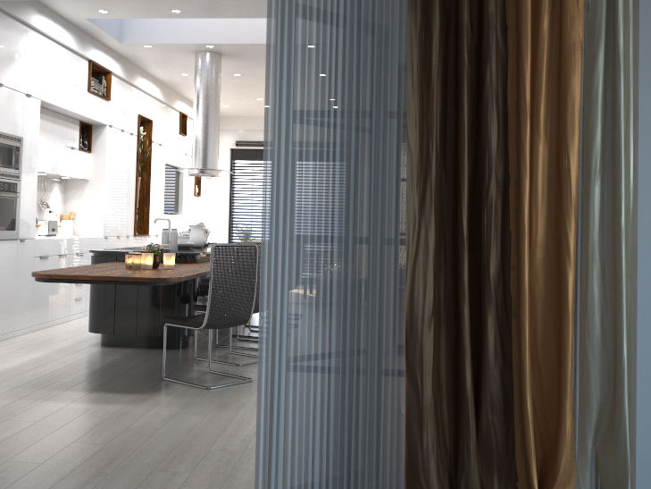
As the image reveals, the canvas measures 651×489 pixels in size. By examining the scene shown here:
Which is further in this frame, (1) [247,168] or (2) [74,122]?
(1) [247,168]

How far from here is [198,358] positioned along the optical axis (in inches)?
265

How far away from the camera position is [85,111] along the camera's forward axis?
30.3 ft

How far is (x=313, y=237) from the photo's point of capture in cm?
298

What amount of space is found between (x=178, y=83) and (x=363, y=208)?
991cm

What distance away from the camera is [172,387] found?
18.4ft

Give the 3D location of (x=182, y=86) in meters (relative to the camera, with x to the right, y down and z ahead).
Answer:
(-2.29, -2.53, 12.49)

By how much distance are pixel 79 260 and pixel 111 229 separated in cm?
113

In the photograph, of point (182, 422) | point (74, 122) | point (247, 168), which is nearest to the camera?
point (182, 422)

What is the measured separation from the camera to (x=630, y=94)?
285 cm

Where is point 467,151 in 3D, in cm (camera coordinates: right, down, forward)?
(50, -33, 280)

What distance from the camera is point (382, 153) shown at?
9.61 feet

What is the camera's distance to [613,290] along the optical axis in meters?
2.83

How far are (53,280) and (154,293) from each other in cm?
191

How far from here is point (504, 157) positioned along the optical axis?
286cm

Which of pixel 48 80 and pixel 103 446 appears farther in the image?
pixel 48 80

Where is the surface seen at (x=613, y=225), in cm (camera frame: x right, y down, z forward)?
(102, -7, 283)

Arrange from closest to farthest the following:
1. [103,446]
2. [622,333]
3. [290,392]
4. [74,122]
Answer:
[622,333]
[290,392]
[103,446]
[74,122]

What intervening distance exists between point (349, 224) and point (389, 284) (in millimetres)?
266

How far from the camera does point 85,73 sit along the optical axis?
362 inches

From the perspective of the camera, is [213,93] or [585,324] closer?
[585,324]

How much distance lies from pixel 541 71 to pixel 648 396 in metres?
1.23

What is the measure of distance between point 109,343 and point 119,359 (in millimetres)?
722
